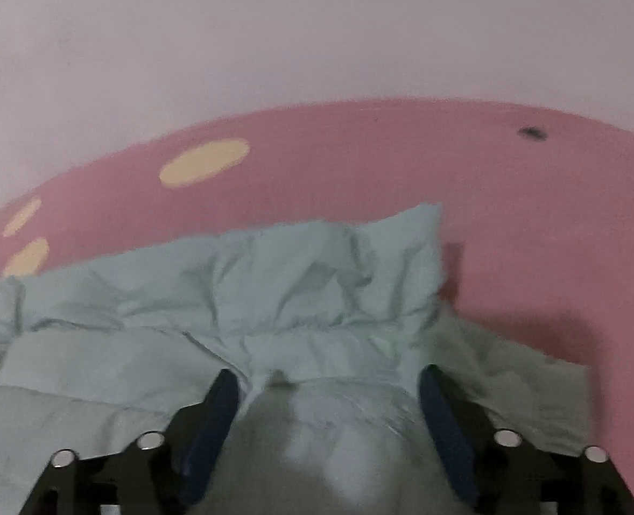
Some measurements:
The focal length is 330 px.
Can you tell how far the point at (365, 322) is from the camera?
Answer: 141 mm
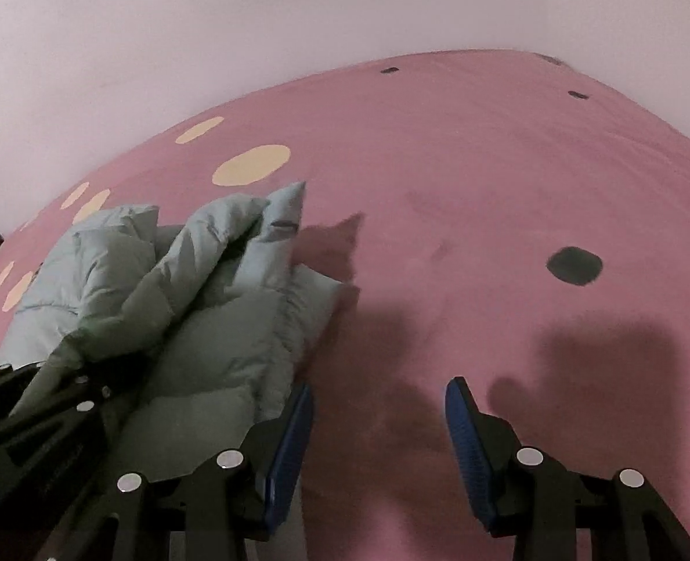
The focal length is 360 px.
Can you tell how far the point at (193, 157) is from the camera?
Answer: 524 mm
